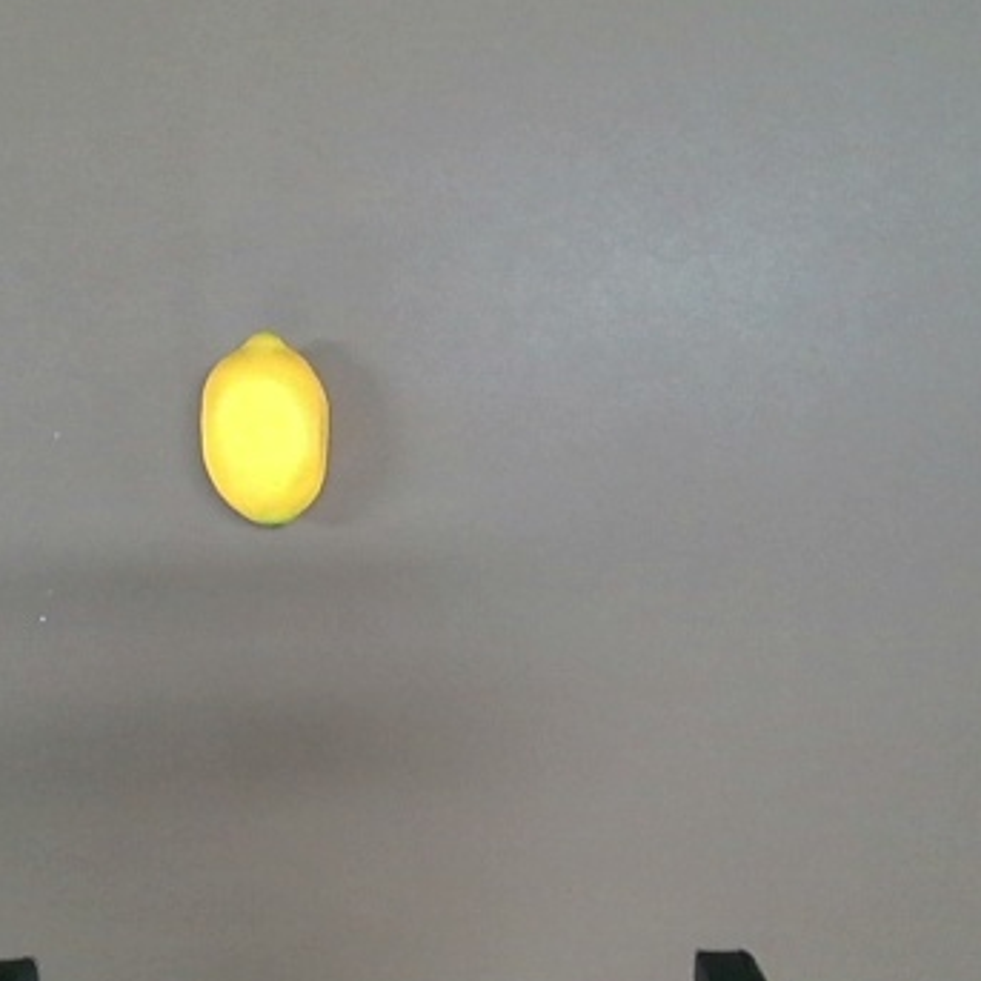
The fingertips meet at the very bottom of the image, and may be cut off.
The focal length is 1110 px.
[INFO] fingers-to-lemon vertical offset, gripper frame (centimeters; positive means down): -9.9
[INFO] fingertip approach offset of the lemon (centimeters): 36.4
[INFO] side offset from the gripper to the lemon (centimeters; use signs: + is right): -6.7
